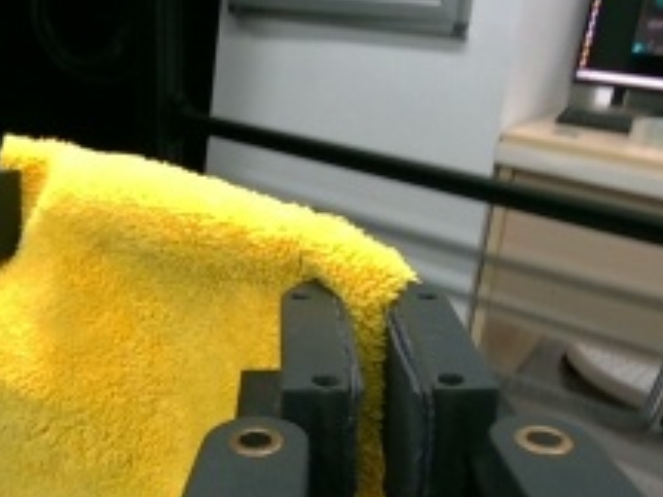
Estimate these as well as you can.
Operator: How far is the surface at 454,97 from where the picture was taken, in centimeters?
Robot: 146.4 centimeters
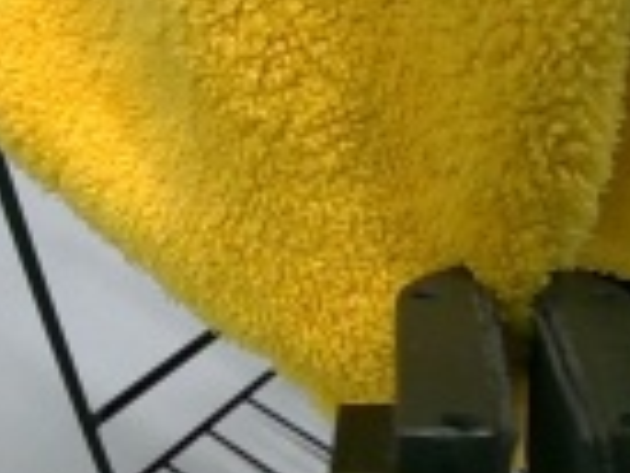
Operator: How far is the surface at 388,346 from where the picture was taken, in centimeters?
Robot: 13.0 centimeters
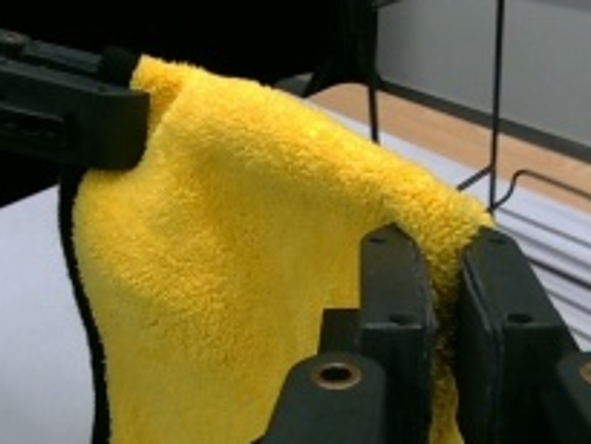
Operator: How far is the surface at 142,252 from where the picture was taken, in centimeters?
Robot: 17.2 centimeters
